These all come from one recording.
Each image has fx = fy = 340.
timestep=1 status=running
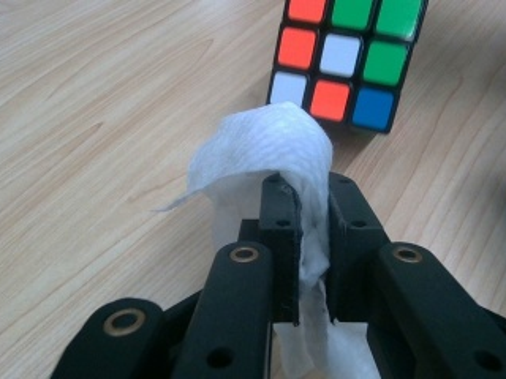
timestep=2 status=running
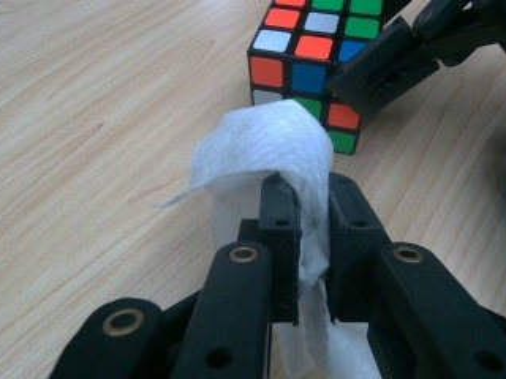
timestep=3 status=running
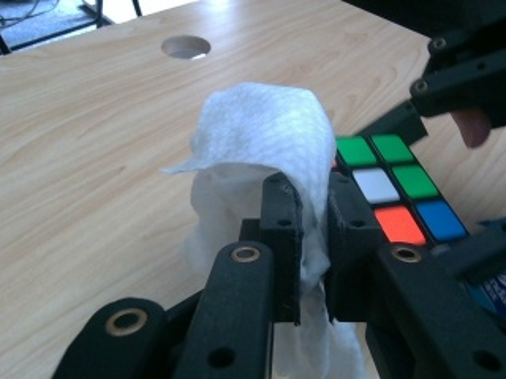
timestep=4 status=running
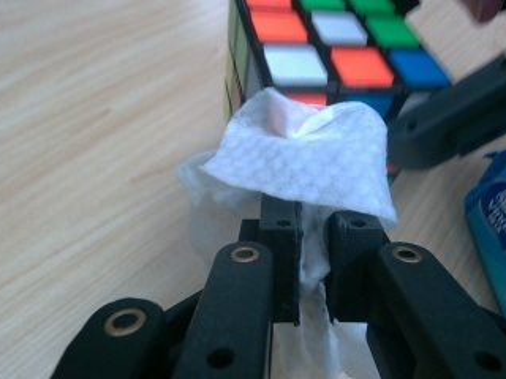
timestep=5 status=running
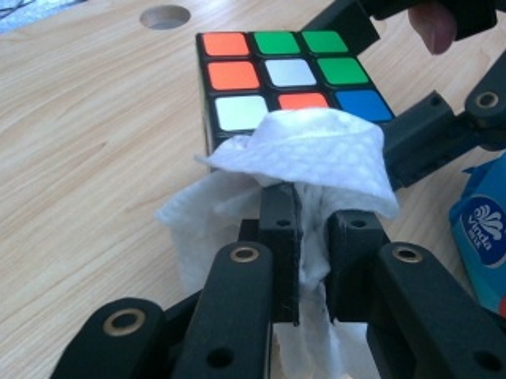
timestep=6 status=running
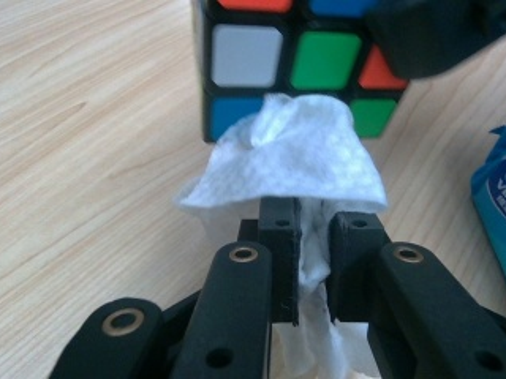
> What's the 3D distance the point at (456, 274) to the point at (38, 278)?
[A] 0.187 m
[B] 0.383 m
A
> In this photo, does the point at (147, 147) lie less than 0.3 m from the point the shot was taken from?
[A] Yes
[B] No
A
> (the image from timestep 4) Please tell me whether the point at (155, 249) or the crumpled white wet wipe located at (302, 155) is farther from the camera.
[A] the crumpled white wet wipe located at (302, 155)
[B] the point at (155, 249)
B
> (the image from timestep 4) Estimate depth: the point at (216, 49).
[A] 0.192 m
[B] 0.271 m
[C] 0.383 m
B
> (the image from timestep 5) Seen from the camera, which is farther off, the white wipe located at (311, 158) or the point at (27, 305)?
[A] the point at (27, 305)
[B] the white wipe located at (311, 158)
A
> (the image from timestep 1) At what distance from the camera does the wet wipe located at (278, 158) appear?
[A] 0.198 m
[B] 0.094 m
B
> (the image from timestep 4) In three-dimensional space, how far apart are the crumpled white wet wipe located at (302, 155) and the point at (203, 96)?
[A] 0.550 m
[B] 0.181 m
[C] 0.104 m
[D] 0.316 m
B
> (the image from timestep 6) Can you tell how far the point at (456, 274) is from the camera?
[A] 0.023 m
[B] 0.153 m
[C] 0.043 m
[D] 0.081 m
B
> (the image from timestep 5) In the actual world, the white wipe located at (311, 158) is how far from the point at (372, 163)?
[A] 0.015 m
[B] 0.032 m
A
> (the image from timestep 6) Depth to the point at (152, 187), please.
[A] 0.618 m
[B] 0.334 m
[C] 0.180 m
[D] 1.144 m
C
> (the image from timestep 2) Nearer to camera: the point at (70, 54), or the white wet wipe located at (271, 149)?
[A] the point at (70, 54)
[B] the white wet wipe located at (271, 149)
B
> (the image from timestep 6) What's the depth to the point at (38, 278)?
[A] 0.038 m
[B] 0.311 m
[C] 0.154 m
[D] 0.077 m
C
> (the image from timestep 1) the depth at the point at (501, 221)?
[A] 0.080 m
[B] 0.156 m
B
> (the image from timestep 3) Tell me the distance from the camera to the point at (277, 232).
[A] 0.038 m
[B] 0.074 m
B
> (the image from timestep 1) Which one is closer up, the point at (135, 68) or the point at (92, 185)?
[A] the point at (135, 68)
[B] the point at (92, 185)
B
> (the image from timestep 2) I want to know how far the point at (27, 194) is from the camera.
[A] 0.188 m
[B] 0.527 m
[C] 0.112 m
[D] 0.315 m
A
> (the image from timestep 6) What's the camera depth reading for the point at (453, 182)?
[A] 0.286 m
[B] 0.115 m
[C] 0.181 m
C
